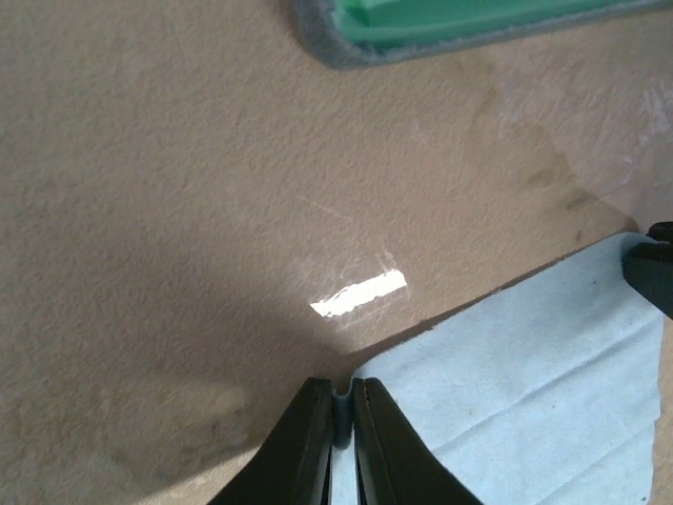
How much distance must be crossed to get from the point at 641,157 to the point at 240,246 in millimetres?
116

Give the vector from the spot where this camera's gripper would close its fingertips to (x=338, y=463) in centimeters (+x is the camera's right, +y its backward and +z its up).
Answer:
(-0.1, -0.4, -1.7)

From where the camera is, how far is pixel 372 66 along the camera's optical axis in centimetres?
8.0

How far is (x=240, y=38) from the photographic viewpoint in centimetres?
7.0

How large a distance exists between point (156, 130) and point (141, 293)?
29 mm

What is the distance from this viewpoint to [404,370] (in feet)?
0.339

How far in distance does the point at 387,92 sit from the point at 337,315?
49 mm

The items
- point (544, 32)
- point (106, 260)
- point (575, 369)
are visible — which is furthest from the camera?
point (575, 369)

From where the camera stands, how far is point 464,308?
4.21 inches

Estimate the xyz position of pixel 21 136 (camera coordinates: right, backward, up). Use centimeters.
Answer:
(-4.9, -6.3, 1.8)

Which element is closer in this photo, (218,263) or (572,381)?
(218,263)

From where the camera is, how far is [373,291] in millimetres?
95

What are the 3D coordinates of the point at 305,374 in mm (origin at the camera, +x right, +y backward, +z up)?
(-7, -94, -27)

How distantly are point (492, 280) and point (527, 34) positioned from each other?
59 millimetres

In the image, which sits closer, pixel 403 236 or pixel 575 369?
pixel 403 236

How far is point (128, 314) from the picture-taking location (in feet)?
0.248

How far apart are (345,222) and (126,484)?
2.80 inches

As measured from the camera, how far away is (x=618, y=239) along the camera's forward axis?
0.123m

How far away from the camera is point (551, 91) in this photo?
99 mm

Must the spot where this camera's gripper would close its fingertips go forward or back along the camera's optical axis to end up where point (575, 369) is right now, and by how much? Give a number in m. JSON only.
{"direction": "forward", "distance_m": 0.035}

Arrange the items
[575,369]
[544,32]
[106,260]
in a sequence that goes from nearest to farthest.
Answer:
[106,260], [544,32], [575,369]

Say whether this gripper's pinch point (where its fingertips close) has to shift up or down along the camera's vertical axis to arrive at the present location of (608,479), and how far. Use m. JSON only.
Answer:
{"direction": "down", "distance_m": 0.054}

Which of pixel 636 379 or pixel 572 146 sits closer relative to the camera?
pixel 572 146

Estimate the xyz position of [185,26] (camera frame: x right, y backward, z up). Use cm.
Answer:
(-2.5, -6.7, 3.7)

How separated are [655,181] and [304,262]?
0.112 meters

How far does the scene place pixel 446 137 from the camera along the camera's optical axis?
0.091 meters

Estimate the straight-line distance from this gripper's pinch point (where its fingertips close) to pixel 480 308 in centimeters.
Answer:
4.3
